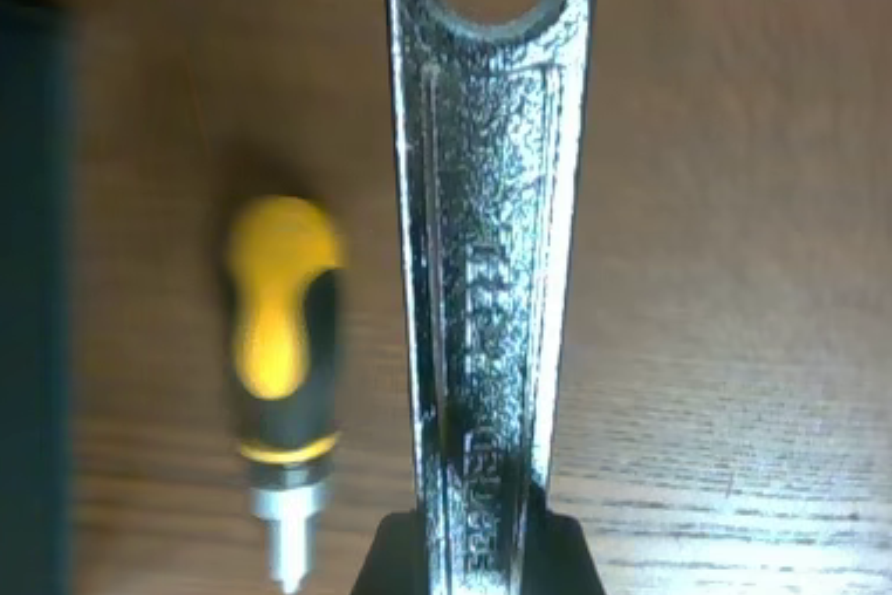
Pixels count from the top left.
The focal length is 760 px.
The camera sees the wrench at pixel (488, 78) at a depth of 7.2 centimeters.
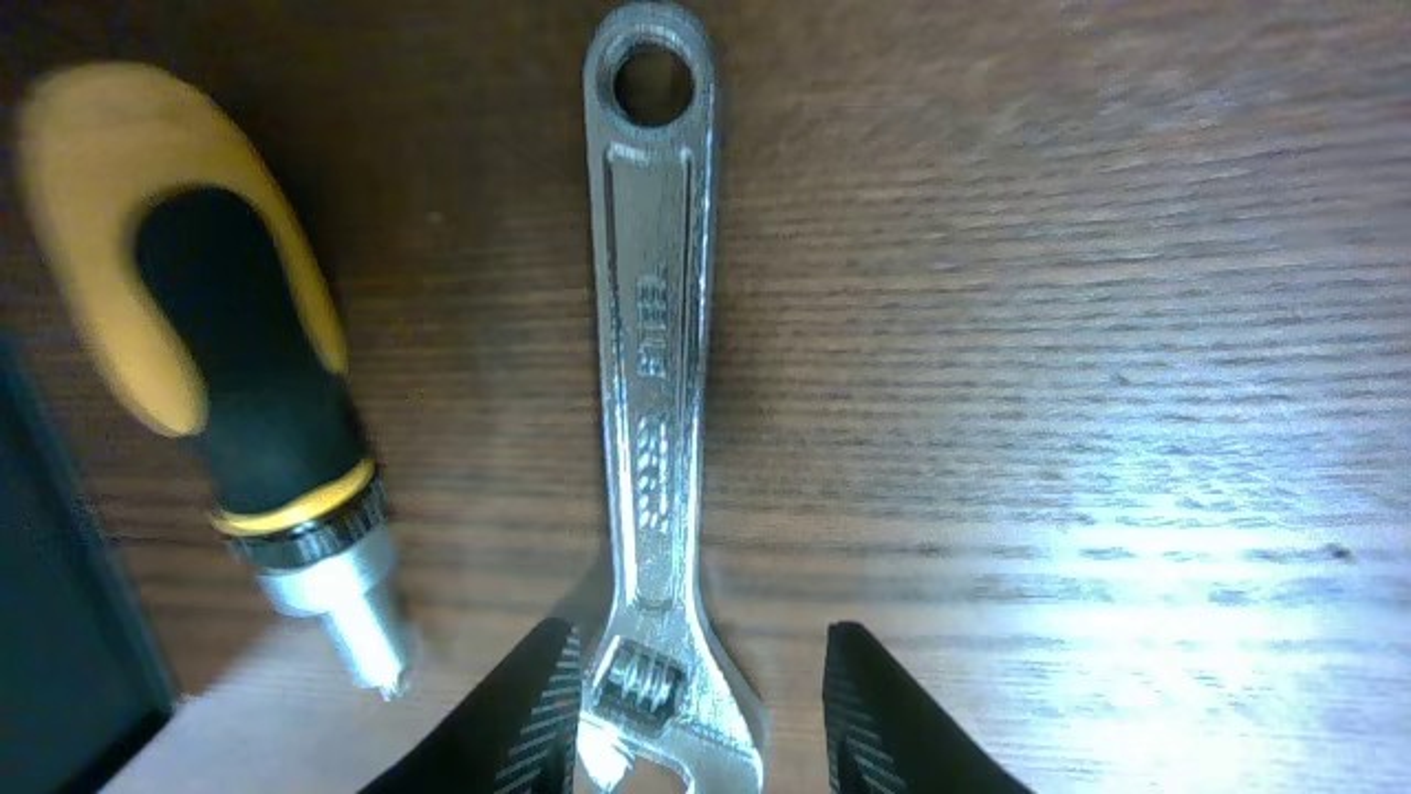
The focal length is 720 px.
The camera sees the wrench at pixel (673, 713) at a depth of 13.8 centimeters.
